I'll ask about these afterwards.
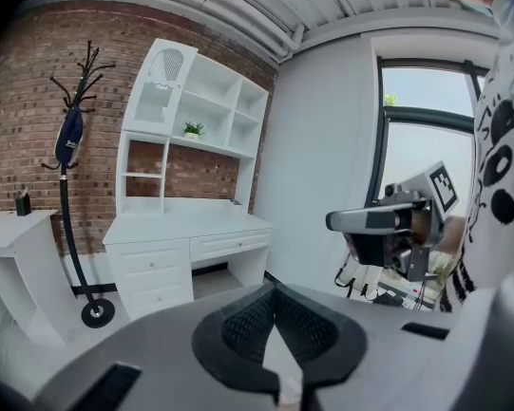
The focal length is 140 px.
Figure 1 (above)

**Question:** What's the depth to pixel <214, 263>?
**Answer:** 1600mm

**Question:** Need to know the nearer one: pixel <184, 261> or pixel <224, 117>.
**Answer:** pixel <184, 261>

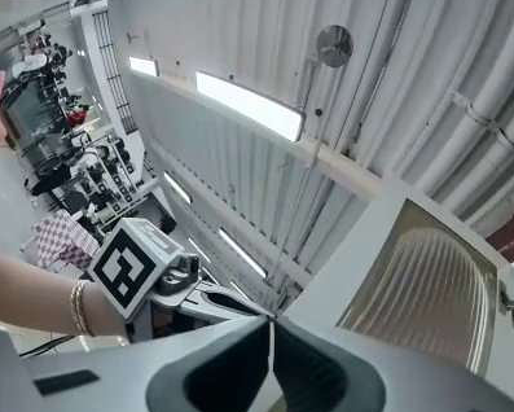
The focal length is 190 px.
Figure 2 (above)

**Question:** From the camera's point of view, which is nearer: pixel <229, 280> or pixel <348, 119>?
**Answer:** pixel <348, 119>

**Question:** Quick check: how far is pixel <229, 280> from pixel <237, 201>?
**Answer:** 2393mm

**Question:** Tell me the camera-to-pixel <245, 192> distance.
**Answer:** 2951mm

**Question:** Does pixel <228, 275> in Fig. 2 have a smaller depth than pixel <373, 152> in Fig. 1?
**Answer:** no

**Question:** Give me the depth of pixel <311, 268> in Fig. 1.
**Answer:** 1156mm

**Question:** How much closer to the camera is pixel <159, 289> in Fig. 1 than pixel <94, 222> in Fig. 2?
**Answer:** 3702mm

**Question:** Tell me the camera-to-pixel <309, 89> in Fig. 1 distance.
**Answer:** 1187mm

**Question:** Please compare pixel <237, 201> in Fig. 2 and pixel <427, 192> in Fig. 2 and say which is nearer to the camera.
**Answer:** pixel <427, 192> in Fig. 2

